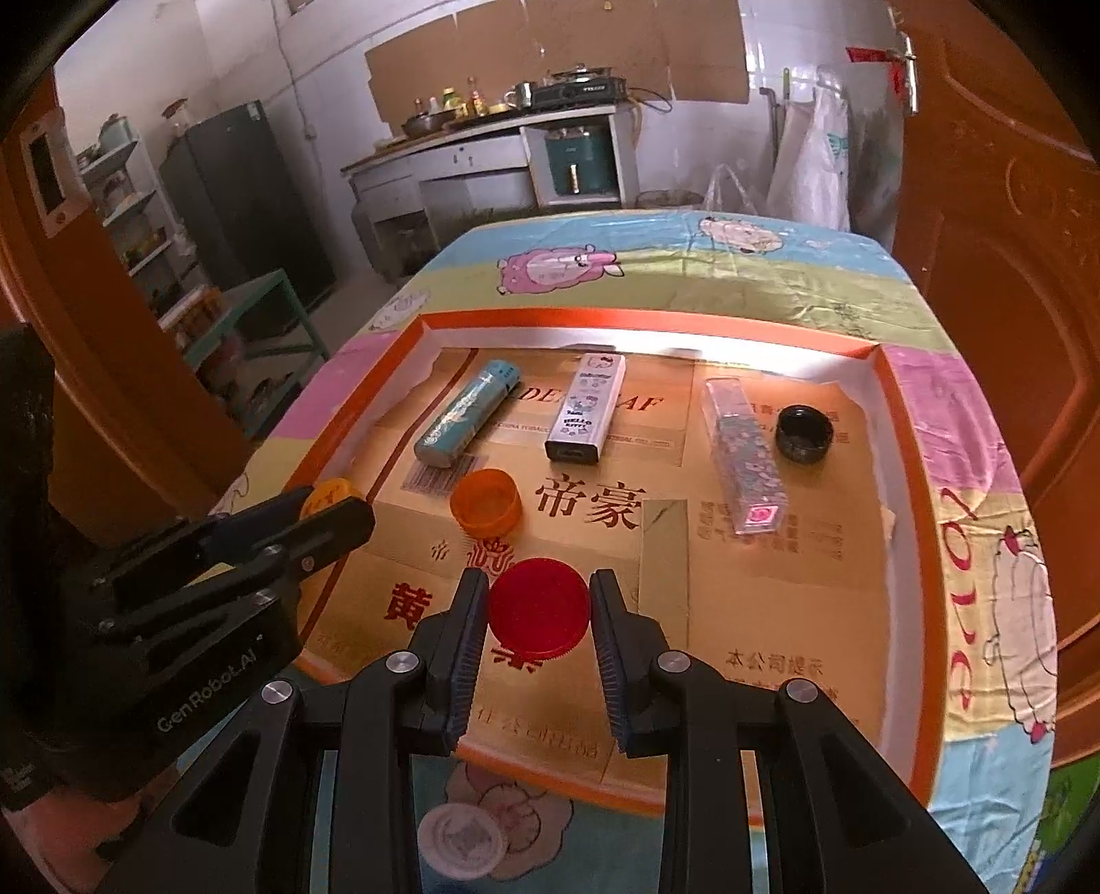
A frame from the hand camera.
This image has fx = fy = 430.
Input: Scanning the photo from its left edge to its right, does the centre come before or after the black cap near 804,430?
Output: before
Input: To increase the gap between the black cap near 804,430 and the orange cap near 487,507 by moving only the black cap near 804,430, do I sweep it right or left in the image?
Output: right
